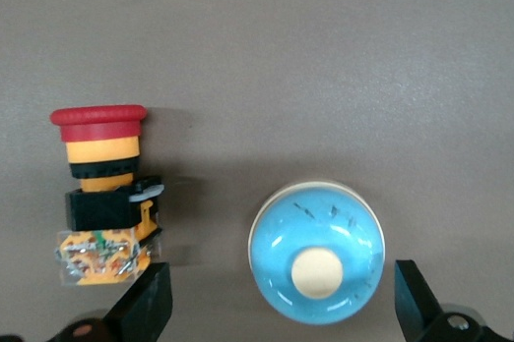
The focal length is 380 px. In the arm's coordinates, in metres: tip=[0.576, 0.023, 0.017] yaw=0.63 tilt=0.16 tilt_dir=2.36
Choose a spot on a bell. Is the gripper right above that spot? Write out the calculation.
Bell: pixel (318, 253)
Spot straight below the gripper: (282, 268)
Error right in the image ≈ 0.015 m
Error up in the image ≈ 0.011 m
Image right, in the arm's axes = (cos(yaw), sin(yaw)) = (cos(0.63), sin(0.63)) = (0.808, 0.589)
Image up, in the arm's axes = (-sin(yaw), cos(yaw)) = (-0.589, 0.808)
Move = error right · image right + error up · image up = 0.015 · (0.808, 0.589) + 0.011 · (-0.589, 0.808) = (0.006, 0.018) m
Target = tip + move = (0.576, 0.023) + (0.006, 0.018) = (0.582, 0.041) m
Distance to move = √(0.006² + 0.018²) = 0.019 m
Lined up (within 0.02 m)? 0.019 < 0.02, so yes
